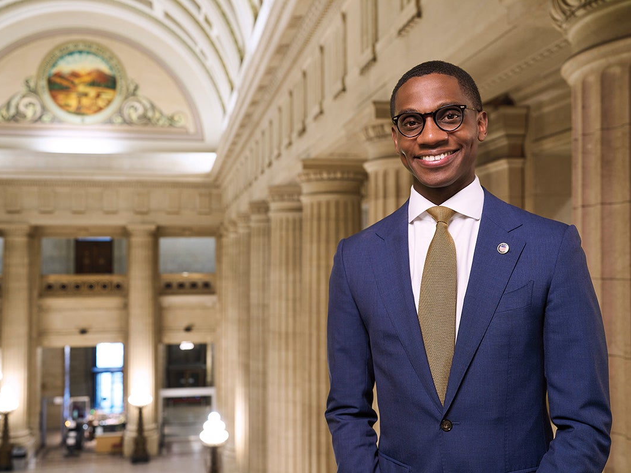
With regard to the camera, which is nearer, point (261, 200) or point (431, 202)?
point (431, 202)

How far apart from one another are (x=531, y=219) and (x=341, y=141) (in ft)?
19.7

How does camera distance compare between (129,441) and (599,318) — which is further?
(129,441)

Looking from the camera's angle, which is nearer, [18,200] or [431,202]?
[431,202]

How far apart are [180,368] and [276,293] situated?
1707 cm

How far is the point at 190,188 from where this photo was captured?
22.7m

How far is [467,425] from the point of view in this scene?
1757 millimetres

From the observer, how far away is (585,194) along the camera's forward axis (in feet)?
10.2

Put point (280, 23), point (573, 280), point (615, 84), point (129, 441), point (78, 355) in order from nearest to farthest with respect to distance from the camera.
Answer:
point (573, 280) < point (615, 84) < point (280, 23) < point (129, 441) < point (78, 355)

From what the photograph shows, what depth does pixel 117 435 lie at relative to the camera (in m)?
21.3

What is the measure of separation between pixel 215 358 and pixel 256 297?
30.7 feet

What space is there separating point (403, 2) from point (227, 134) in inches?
463

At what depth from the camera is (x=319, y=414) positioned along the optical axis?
9698 millimetres

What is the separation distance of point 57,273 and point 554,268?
93.5 feet

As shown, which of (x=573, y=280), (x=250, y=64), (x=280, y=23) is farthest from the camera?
(x=250, y=64)

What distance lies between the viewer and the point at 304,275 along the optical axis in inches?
378

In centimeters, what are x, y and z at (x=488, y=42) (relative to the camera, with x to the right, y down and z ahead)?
(111, -124, 430)

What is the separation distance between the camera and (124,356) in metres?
22.5

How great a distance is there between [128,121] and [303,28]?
14738 mm

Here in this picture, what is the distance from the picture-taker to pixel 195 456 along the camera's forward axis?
20.5 metres

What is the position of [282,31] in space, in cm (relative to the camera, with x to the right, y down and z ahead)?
(-45, -279, 908)

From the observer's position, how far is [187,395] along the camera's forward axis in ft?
74.7

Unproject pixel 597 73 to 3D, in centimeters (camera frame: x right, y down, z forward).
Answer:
(126, -73, 301)
